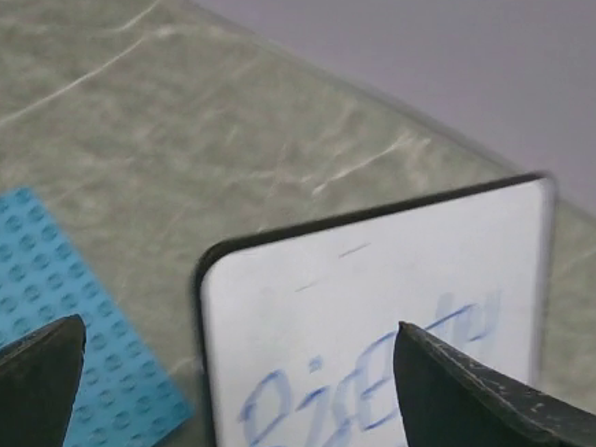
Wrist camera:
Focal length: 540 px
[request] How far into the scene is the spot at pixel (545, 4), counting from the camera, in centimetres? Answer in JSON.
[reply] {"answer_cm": 54.9}
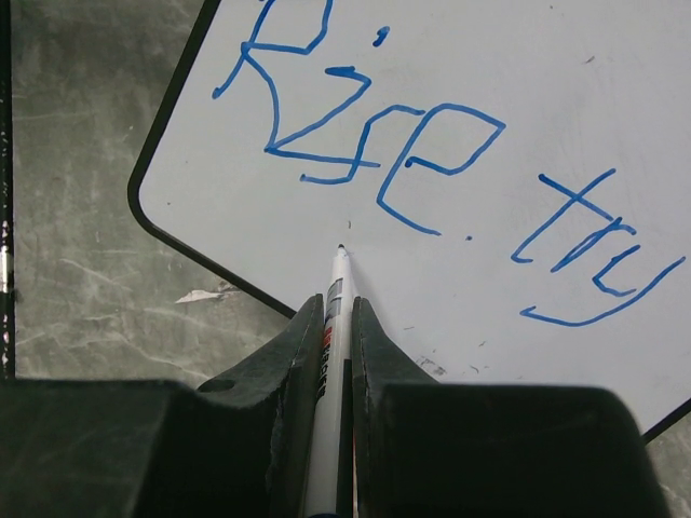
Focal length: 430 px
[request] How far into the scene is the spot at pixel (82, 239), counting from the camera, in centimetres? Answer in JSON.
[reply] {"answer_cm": 27.3}
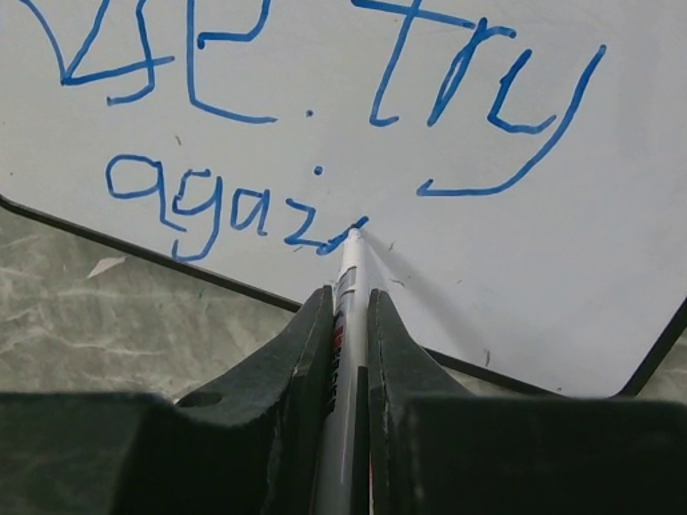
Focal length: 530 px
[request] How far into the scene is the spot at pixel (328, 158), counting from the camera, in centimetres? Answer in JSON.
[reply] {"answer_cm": 18.9}
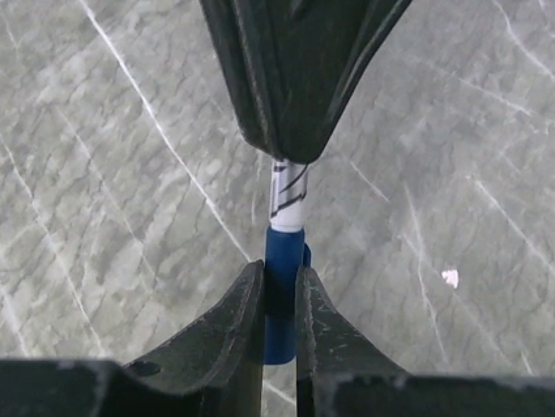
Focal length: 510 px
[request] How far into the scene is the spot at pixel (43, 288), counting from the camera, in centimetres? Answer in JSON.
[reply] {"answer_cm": 24.3}
